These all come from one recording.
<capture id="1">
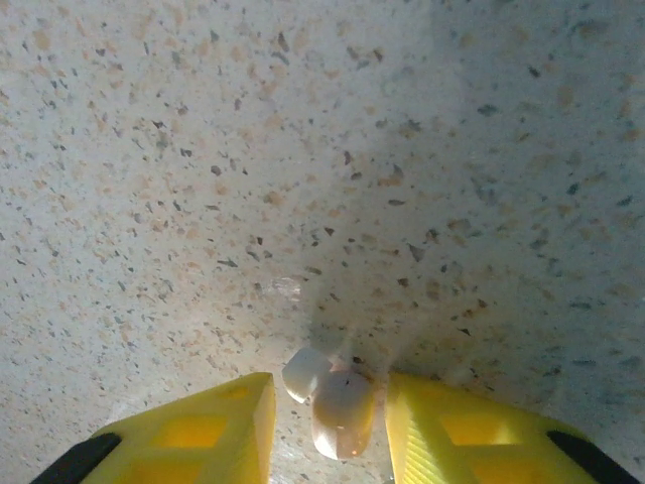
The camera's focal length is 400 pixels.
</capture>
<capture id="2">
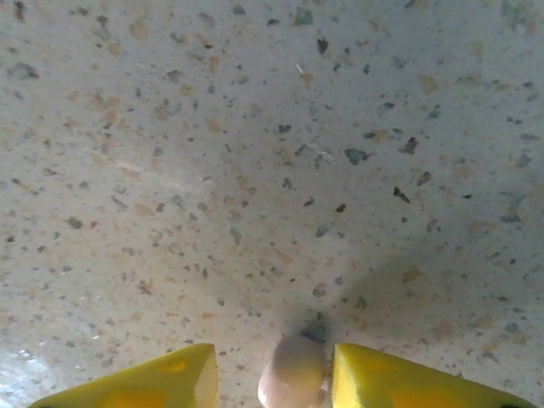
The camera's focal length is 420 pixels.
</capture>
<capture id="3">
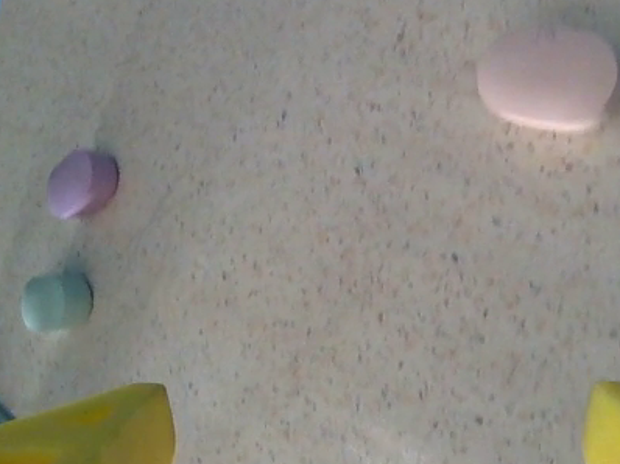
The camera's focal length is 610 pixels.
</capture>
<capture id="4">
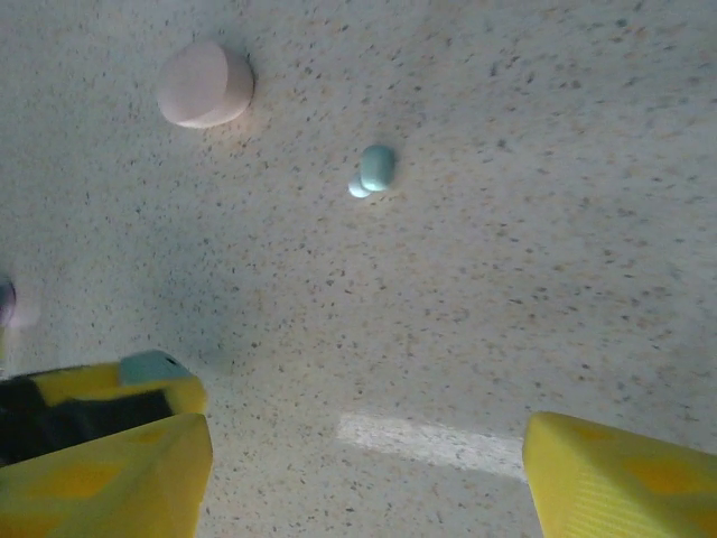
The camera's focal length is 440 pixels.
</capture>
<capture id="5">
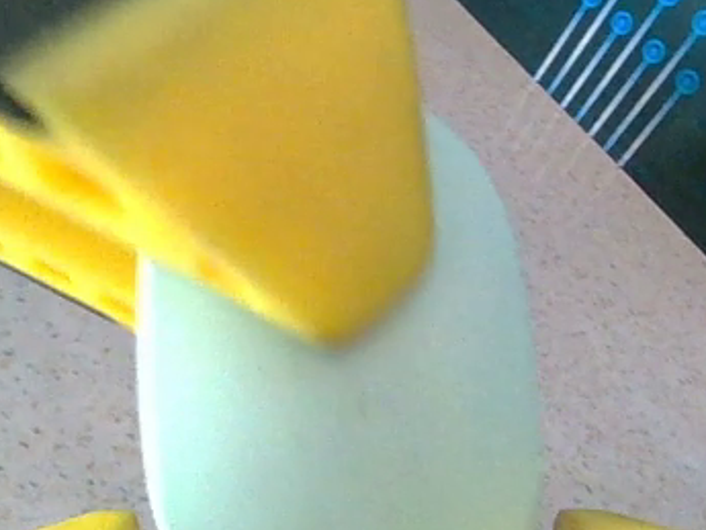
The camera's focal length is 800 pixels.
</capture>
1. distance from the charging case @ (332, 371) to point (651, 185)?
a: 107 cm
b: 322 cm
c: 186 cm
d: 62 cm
d
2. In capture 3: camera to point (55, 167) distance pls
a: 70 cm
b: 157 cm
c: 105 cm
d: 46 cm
d
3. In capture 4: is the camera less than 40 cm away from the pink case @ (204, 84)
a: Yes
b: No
a
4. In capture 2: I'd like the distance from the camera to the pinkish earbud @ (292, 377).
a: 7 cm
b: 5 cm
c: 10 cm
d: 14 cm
c
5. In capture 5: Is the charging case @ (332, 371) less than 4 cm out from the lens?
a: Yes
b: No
b
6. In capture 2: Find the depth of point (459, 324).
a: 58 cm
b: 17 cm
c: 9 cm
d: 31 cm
c
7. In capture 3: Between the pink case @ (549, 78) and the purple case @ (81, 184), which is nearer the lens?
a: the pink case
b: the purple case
a
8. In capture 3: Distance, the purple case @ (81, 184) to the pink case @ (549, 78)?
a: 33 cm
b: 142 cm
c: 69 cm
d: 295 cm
a
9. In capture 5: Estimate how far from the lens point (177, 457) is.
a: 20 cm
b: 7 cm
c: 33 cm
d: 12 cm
b
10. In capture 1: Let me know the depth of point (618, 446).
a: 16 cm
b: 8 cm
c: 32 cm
b
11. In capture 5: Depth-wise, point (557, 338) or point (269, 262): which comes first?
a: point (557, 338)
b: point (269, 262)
b
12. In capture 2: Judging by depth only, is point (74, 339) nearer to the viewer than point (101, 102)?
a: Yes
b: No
b
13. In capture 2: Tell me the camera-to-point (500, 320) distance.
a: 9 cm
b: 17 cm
a
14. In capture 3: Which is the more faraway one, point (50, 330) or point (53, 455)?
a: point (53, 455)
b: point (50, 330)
b
